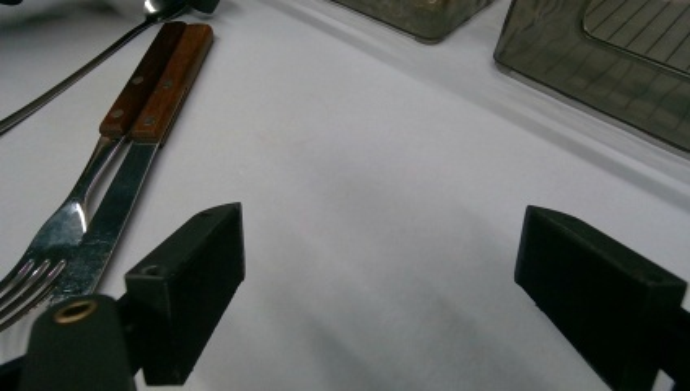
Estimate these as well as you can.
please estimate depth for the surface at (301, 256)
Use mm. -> 134 mm
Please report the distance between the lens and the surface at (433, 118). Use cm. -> 17.4 cm
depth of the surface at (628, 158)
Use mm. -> 152 mm
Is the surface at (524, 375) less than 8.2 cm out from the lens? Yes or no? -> No
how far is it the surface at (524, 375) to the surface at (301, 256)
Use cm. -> 8.2 cm
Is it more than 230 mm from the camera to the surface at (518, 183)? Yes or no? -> No
